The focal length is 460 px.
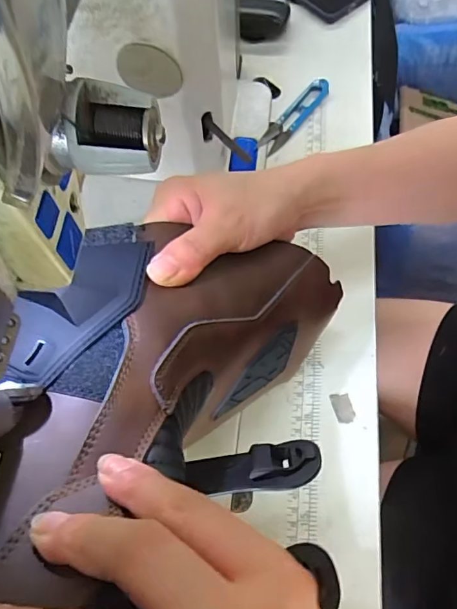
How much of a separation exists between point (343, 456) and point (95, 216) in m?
0.315

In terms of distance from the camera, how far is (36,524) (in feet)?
0.586

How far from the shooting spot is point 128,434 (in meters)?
0.210

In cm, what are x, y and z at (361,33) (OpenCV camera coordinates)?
(17.4, -35.3, 57.9)

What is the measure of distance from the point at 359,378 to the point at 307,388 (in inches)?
1.80

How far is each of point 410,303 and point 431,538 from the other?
1.023 feet

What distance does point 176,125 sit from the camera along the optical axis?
1.352 feet

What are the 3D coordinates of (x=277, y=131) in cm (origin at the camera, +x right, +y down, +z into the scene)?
(5.7, -19.4, 51.6)

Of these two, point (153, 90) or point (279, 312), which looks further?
point (153, 90)

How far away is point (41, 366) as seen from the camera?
22.7 centimetres

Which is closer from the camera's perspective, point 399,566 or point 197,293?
point 197,293

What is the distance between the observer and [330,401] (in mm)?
386

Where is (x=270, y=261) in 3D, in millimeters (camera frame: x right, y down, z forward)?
(29, -28, 304)

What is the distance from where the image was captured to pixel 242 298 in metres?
0.285

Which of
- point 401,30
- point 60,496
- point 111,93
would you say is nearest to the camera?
point 111,93

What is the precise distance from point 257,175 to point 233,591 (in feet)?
0.738

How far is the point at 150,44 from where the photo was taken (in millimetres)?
340

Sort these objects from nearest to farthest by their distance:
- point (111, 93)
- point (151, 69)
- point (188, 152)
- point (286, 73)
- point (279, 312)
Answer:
point (111, 93) < point (279, 312) < point (151, 69) < point (188, 152) < point (286, 73)

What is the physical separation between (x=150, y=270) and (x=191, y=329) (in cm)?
3.7

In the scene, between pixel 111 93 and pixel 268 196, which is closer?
pixel 111 93

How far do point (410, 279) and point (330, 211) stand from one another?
0.512 m

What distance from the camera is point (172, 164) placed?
1.464 ft

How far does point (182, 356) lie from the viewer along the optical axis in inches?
9.79
